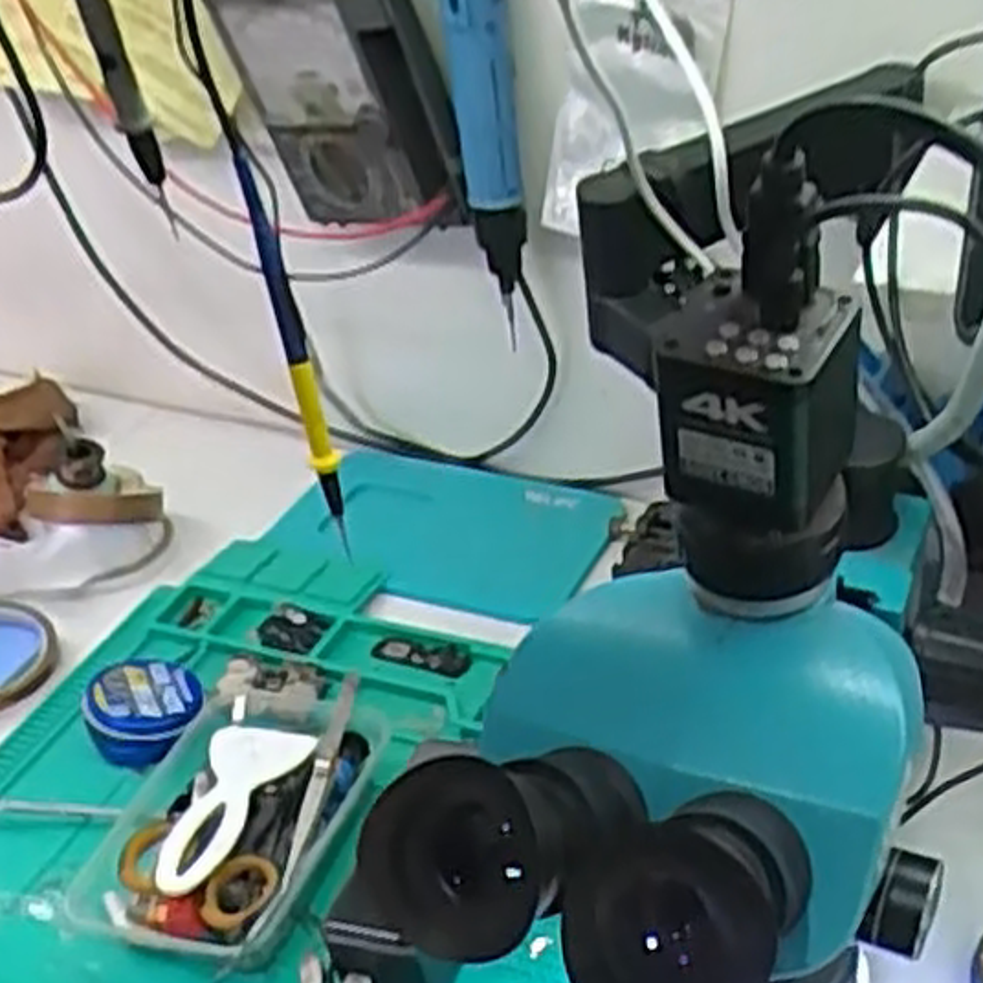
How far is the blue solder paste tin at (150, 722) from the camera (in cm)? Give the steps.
Opposite edges: (81, 703), (204, 703)
Real span ~ 7.2 cm
Span in the image = 204 - 81 = 123 px
Focal length ~ 1300 px
Depth = focal length * real span / span in the image = 1300 * 7.2 / 123 = 76.1 cm
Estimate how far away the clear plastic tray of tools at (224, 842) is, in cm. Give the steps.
Opposite edges: (349, 682), (172, 955)
Real span ~ 17.6 cm
Span in the image = sqrt((349 - 172)**2 + (955 - 682)**2) = 325 px
Depth = focal length * real span / span in the image = 1300 * 17.6 / 325 = 70.4 cm
